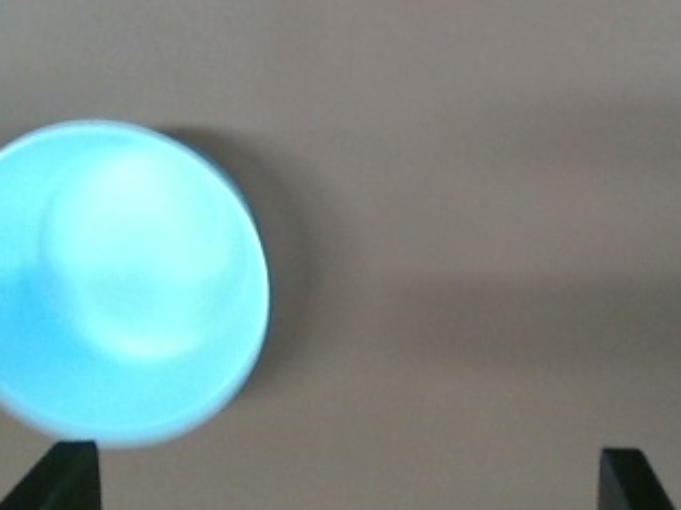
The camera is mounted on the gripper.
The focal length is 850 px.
How much distance separates the camera from pixel (31, 176)? Answer in a sentence.
Pixel (31, 176) sits about 32.6 centimeters away.
If I'm looking through this camera, how far away is pixel (412, 71)? Answer in a sentence.
It's 32.3 centimeters away.
the depth at pixel (147, 206)? Tell me briefly.
Roughly 34.5 centimeters from the viewpoint.
what depth is pixel (182, 64) at
Tell me briefly.
33.0 centimeters, roughly.
what depth is pixel (375, 406) at
Tell me briefly.
36.7 centimeters, roughly.
